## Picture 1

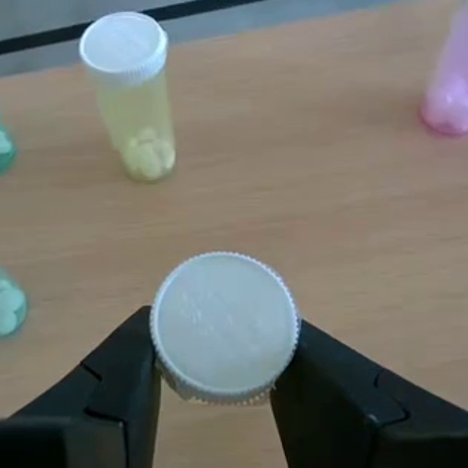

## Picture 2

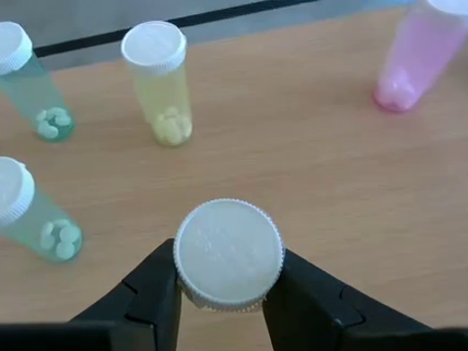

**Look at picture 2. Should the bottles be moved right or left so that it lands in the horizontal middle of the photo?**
right

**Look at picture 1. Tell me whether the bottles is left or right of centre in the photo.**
left

